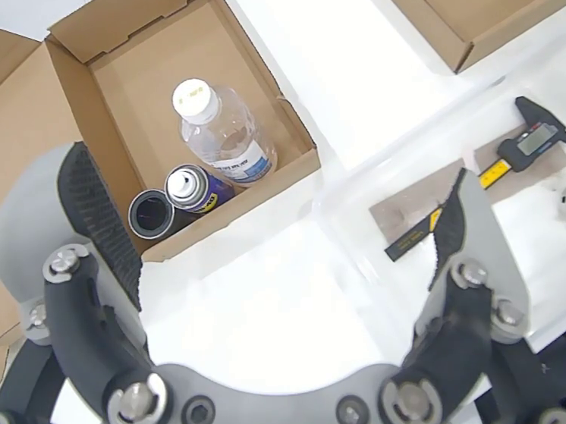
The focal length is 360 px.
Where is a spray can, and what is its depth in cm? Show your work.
Location: (194, 189)
Endpoints: (186, 211), (208, 173)
Size in the image = √((208 - 186)² + (211 - 173)²) = 44 px
Actual size ≈ 4.1 cm
Depth = focal length × actual size / size in the image = 360 × 4.1 / 44 = 33.5 cm
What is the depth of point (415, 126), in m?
0.42
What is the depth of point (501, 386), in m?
0.08
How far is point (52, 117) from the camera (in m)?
0.42
